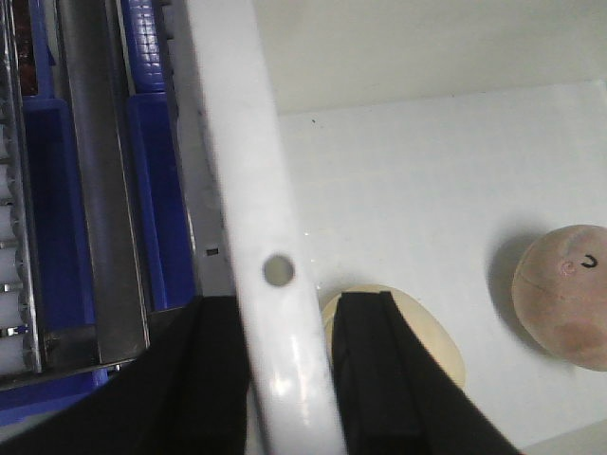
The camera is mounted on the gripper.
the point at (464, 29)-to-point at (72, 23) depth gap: 4.5 in
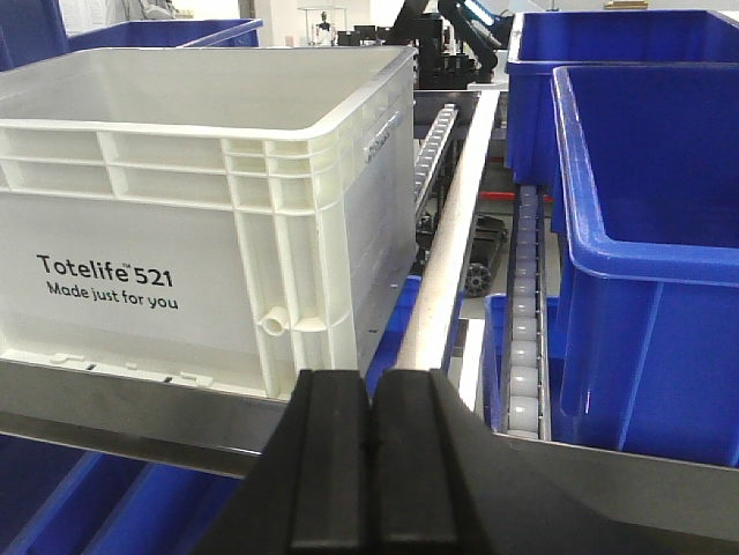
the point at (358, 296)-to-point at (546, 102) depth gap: 11.7 in
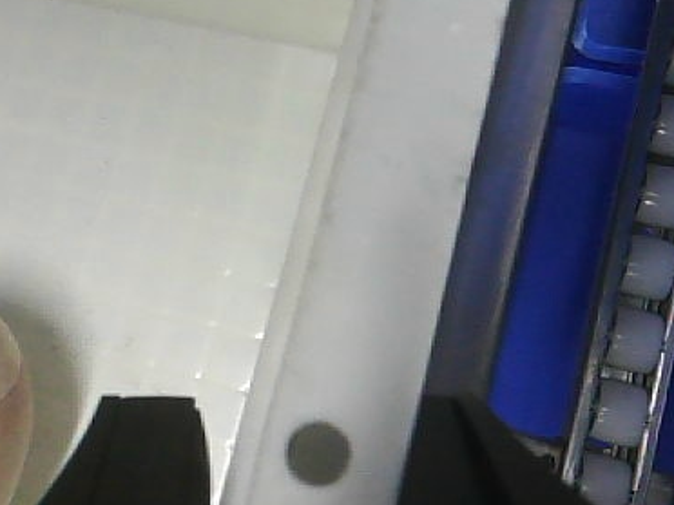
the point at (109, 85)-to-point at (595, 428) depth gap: 3.4 in
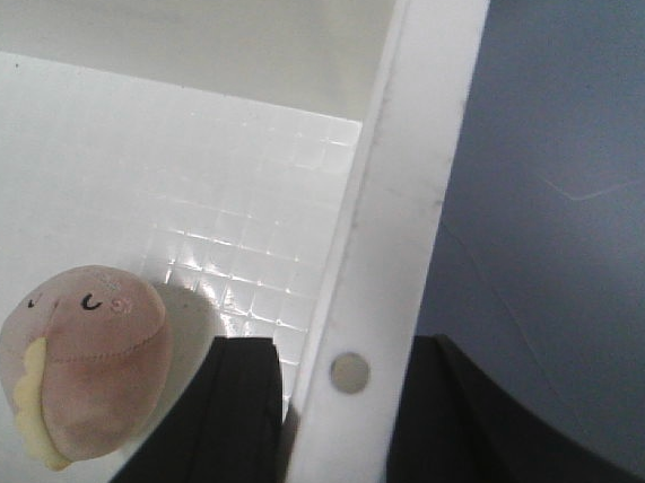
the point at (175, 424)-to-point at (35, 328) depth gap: 6.5 in
